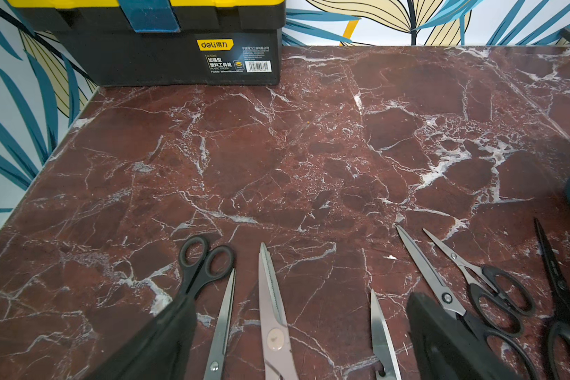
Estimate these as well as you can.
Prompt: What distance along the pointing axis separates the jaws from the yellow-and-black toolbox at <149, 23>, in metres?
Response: 0.306 metres or so.

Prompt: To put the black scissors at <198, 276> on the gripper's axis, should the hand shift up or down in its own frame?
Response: For pointing at the black scissors at <198, 276>, the required vertical shift in gripper coordinates is down.

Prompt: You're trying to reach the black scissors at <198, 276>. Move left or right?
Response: That's left.

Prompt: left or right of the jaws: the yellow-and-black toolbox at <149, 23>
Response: It's left for the yellow-and-black toolbox at <149, 23>.

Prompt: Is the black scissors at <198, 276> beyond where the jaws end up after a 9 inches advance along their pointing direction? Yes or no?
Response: no

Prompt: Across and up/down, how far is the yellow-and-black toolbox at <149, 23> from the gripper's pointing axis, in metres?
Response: It's 0.206 metres to the left and 0.112 metres up.

